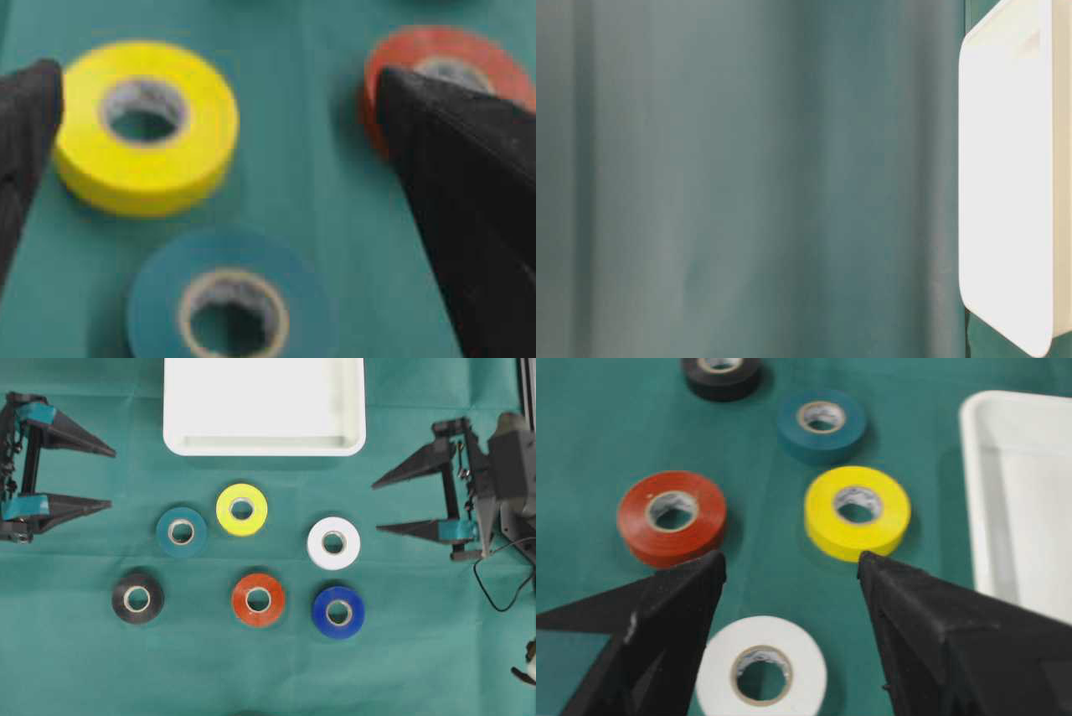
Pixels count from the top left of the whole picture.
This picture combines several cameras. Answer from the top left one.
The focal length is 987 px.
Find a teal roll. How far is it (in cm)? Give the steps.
Location: (161, 314)
Endpoints: (129, 302), (326, 300)
Size in pixels = sqrt((326 - 129)**2 + (302 - 300)**2) = 197 px
Real size ~ 6.8 cm
Depth = focal length * real size / size in pixels = 987 * 6.8 / 197 = 34.1 cm
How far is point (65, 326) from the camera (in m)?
0.342
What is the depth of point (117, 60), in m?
0.403
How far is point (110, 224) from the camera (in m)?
0.373
